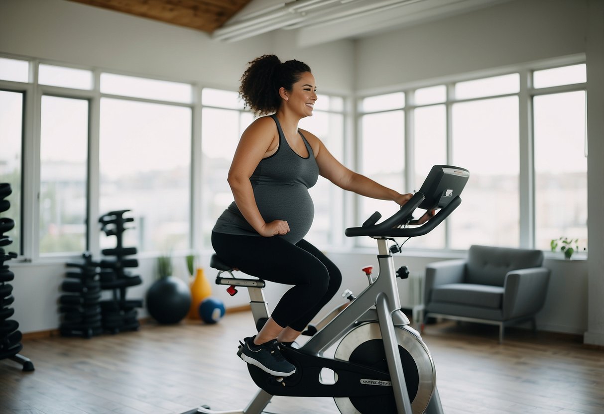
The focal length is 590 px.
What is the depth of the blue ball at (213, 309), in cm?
579.3
